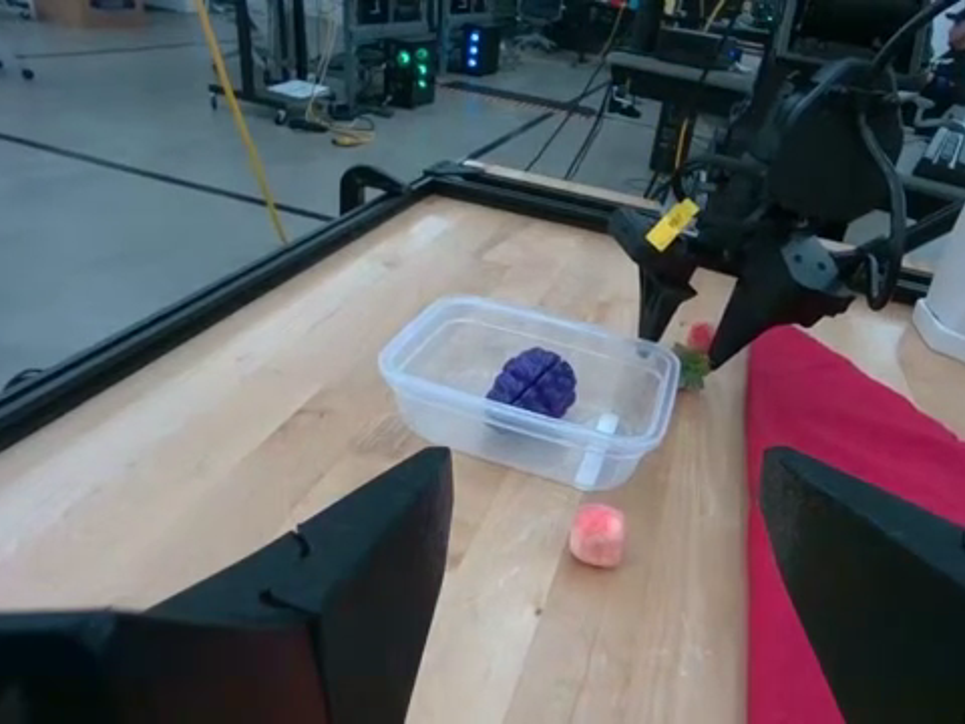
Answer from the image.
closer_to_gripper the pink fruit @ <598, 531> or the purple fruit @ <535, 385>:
the pink fruit
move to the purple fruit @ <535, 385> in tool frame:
2.1 cm to the left / 9.0 cm down / 27.4 cm forward
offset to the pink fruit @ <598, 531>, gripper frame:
1.2 cm to the right / 13.3 cm down / 18.2 cm forward
